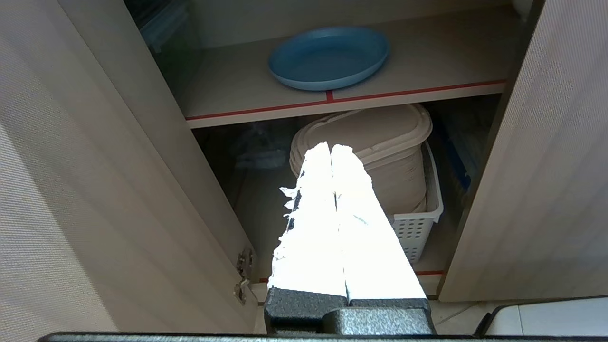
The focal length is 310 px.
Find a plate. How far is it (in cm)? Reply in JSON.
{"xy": [330, 57], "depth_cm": 53.2}
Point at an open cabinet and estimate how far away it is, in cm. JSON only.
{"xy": [95, 156], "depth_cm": 29.1}
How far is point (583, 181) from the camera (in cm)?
38.2
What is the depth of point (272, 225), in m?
0.822
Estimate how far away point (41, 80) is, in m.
0.244
